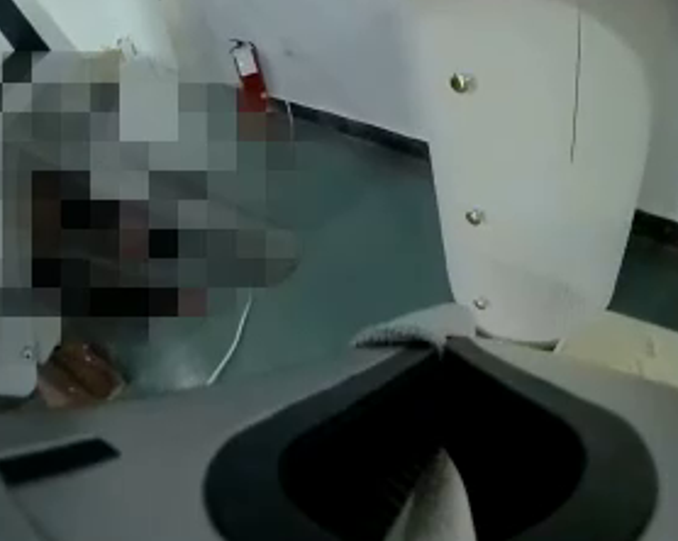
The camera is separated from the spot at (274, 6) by 144.2 centimetres.
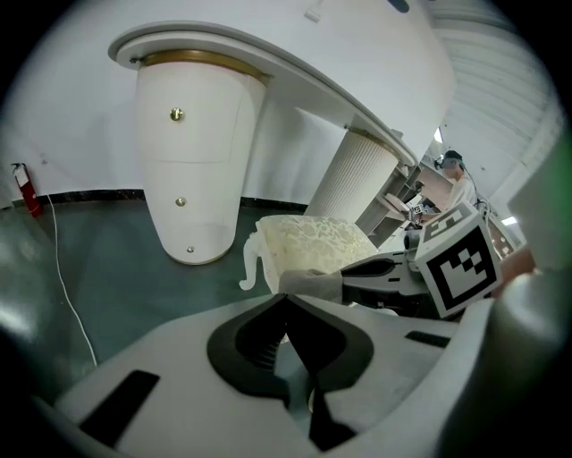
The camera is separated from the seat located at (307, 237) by 29.8 centimetres.
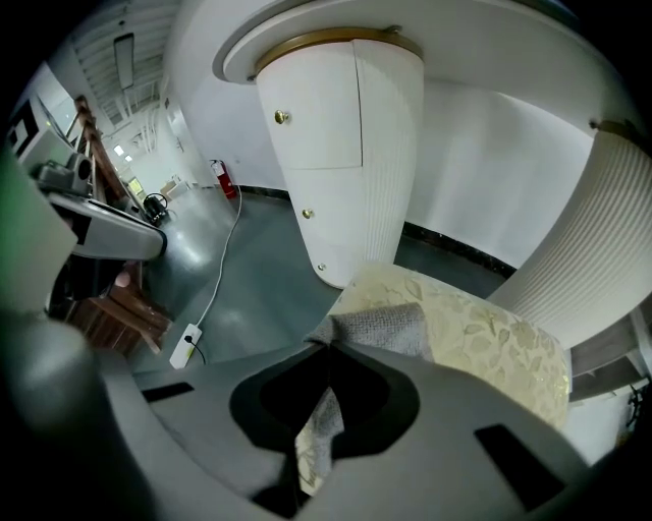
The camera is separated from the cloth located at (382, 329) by 11.0 centimetres.
